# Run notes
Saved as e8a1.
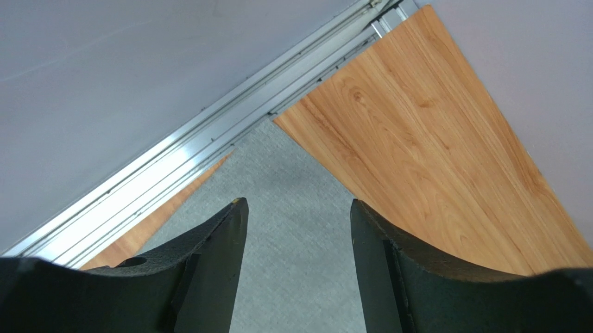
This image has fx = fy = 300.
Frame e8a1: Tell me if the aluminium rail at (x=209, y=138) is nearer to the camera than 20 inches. Yes.
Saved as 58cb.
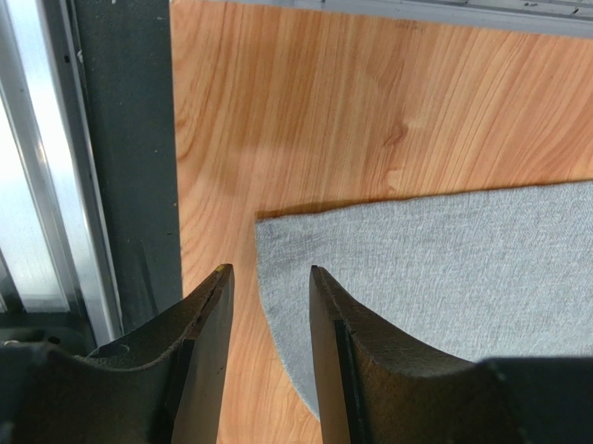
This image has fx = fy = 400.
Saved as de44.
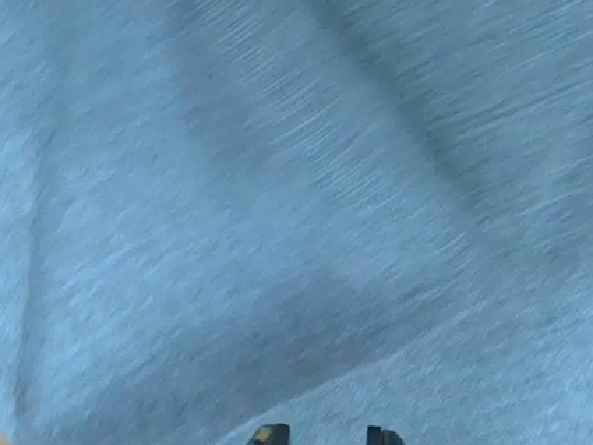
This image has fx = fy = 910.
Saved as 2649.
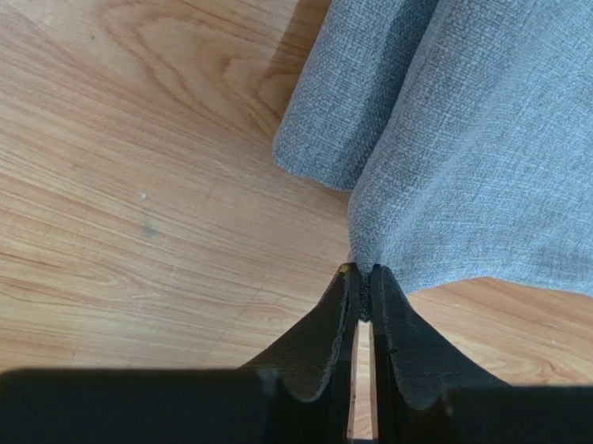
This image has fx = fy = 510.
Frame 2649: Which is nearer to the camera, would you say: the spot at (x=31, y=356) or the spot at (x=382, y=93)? The spot at (x=382, y=93).
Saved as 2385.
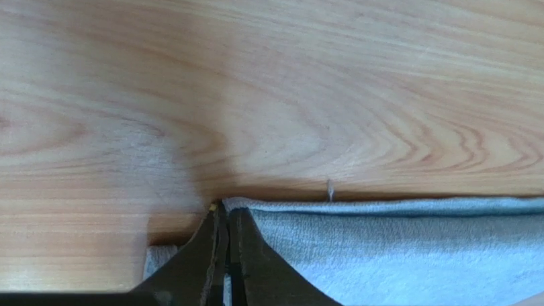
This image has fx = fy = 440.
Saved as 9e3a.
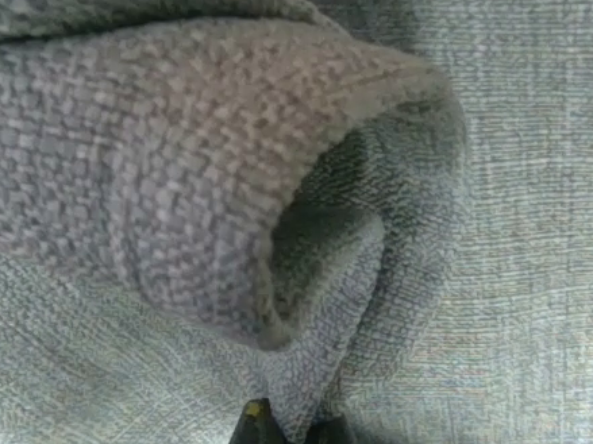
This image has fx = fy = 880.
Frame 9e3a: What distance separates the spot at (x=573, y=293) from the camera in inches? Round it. 5 inches.
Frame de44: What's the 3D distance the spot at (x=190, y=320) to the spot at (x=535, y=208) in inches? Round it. 3 inches.
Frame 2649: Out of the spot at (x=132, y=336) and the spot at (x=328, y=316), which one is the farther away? The spot at (x=132, y=336).
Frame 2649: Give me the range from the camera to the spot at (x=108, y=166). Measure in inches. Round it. 6 inches.
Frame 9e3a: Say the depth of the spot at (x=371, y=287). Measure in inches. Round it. 5 inches.
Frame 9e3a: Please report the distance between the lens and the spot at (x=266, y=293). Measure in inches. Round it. 4 inches.
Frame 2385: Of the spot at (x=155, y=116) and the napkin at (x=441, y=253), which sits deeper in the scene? The napkin at (x=441, y=253).
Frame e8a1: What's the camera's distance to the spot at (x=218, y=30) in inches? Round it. 12 inches.
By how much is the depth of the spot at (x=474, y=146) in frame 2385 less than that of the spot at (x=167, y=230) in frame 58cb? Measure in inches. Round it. 1 inch.
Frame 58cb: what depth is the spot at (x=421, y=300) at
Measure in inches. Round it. 9 inches.
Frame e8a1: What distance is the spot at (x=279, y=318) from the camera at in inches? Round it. 12 inches.
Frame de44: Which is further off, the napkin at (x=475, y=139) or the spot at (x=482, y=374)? The spot at (x=482, y=374).
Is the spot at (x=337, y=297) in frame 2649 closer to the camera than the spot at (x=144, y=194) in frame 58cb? Yes.
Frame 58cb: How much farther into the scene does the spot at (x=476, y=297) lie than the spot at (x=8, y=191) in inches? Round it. 3 inches.
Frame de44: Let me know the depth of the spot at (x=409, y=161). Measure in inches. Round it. 8 inches.
